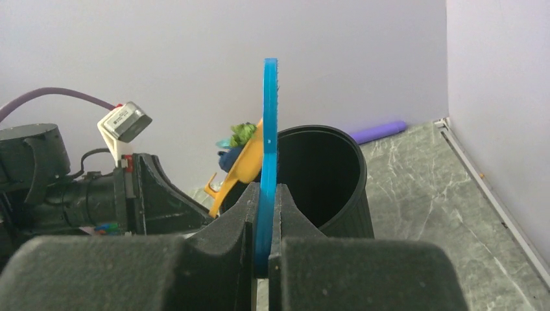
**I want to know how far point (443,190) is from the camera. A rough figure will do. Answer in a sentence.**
Its depth is about 61 centimeters.

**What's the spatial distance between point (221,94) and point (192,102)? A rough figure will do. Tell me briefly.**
Around 8 centimeters.

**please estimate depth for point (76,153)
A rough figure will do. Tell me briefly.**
89 centimeters or so.

